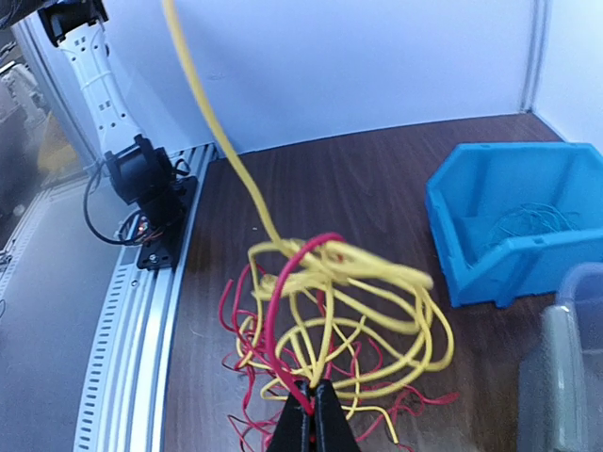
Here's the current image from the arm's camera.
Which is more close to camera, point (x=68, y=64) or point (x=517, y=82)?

Point (x=68, y=64)

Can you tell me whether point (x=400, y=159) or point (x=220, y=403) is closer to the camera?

Point (x=220, y=403)

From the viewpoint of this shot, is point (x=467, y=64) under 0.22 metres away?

No

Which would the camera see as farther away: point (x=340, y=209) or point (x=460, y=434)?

Point (x=340, y=209)

